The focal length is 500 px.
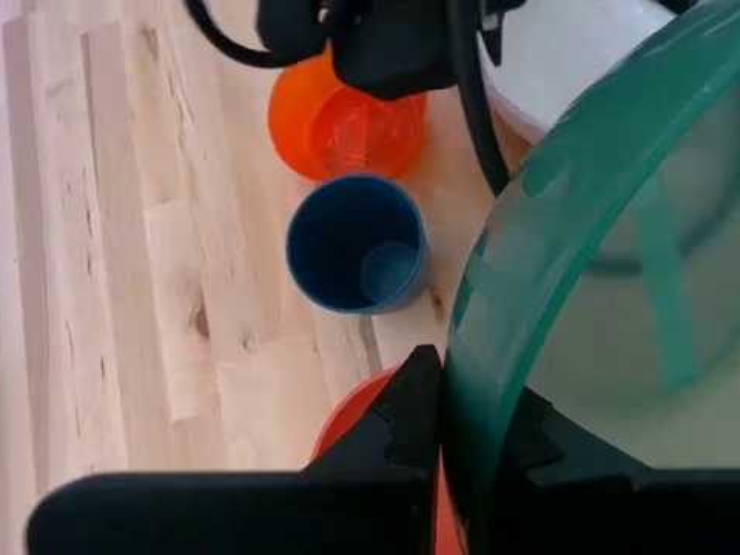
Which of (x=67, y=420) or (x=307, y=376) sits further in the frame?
(x=67, y=420)

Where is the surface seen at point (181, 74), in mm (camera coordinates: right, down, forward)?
(-167, -181, 456)

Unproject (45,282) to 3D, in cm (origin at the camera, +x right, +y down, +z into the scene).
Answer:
(-28.4, 0.5, 45.4)

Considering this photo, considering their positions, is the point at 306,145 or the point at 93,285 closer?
the point at 306,145

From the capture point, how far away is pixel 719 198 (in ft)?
0.40

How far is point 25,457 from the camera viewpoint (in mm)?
428

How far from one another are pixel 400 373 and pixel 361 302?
0.768ft

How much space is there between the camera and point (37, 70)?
1.643 ft

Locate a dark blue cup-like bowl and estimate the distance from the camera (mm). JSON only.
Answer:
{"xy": [353, 244], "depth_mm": 356}

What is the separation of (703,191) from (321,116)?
0.33 metres

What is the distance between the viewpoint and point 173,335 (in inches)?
16.20

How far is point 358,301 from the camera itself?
0.32 meters

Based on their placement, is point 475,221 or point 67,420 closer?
point 475,221

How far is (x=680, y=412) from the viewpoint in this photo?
137 millimetres

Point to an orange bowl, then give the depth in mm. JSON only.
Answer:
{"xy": [346, 127], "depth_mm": 403}

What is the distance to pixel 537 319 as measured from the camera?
0.206ft

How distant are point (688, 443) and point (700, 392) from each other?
1.5 centimetres

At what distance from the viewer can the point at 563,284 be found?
0.06 metres

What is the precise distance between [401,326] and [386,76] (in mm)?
207
